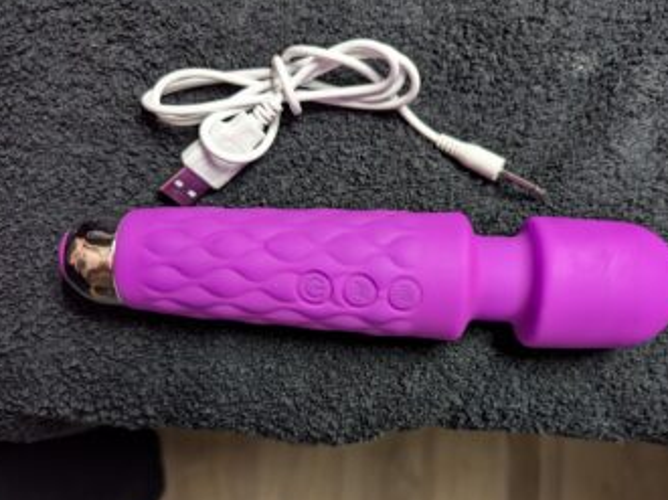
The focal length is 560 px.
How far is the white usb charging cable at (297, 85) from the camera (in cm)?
20.5
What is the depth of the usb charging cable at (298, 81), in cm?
20.5
